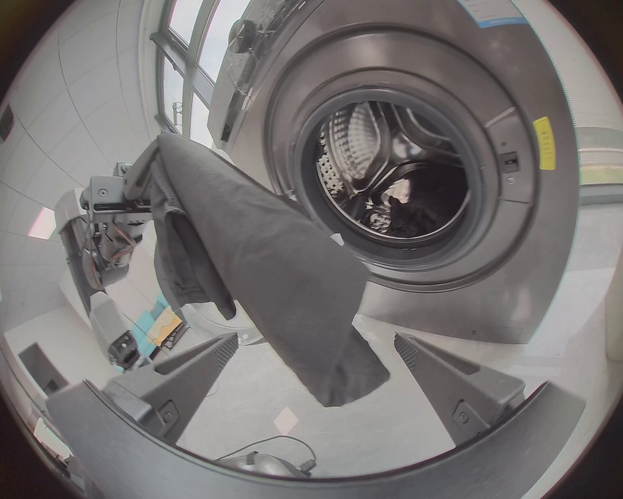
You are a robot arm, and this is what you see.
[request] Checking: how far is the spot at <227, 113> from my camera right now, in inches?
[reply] 10.1 inches or so.
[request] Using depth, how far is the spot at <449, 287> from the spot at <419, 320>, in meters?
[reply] Best guess: 0.192 meters.
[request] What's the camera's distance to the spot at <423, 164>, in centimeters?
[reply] Roughly 37.5 centimeters.
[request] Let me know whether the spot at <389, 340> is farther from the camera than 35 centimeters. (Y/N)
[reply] Y.
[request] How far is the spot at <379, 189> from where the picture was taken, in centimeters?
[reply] 51.3 centimeters, roughly.
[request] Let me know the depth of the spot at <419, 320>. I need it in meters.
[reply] Estimated at 0.401 meters.
